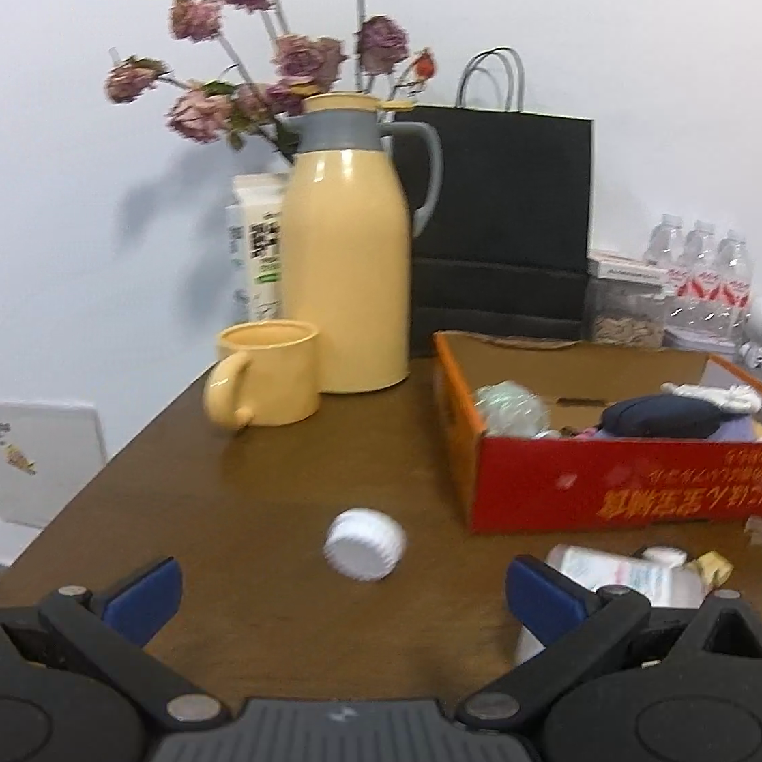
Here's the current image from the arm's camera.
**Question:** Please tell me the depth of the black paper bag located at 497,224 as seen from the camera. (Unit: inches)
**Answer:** About 22.6 in from the camera.

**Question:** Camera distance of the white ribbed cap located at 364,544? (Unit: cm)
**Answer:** 26.0 cm or so.

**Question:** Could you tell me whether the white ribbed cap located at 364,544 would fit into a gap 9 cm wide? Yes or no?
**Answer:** Yes.

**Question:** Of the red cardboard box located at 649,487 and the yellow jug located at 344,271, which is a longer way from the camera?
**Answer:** I think the yellow jug.

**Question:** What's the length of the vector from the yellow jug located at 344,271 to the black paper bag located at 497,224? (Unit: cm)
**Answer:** About 23.5 cm apart.

